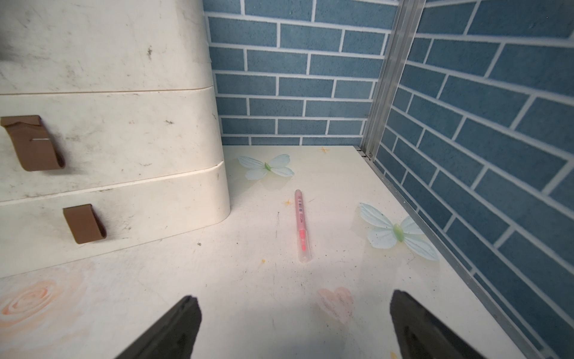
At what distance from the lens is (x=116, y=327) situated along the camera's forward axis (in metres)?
0.175

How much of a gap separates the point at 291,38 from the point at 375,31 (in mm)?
169

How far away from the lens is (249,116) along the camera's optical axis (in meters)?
0.455

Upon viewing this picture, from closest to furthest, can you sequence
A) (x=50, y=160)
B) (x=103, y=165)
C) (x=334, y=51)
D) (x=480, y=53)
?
(x=50, y=160) → (x=103, y=165) → (x=480, y=53) → (x=334, y=51)

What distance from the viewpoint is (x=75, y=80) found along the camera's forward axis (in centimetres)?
14.7

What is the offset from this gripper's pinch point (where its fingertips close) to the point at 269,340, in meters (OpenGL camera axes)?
(-0.019, -0.075, -0.081)

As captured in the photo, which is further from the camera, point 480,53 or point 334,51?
point 334,51

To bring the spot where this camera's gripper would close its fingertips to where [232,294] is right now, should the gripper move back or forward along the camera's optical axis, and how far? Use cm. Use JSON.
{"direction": "forward", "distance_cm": 10.8}

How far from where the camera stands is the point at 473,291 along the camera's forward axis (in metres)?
0.223

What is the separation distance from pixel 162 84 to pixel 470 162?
38.8 cm

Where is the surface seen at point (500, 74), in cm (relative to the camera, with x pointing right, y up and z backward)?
(26.4, 13.1, -25.3)

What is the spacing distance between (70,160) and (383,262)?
329 millimetres

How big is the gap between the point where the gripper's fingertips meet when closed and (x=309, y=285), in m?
0.132

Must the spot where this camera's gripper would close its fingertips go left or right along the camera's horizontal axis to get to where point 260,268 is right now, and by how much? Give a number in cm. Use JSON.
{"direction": "left", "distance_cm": 3.4}

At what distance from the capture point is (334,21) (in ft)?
1.247

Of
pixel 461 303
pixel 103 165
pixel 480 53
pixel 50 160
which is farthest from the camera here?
pixel 480 53

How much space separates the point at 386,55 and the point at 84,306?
0.583 m

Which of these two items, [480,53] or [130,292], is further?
[480,53]

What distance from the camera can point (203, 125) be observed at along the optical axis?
7.84 inches

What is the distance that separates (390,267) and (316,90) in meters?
0.357

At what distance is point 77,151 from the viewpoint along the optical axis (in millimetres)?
169

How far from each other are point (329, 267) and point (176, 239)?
187 millimetres

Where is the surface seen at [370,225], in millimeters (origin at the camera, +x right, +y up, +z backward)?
(117, -54, -293)

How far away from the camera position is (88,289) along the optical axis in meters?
0.197

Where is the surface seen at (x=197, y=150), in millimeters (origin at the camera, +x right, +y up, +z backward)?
(-94, 34, -206)

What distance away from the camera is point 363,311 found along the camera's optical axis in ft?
0.658

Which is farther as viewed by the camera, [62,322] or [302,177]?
[302,177]
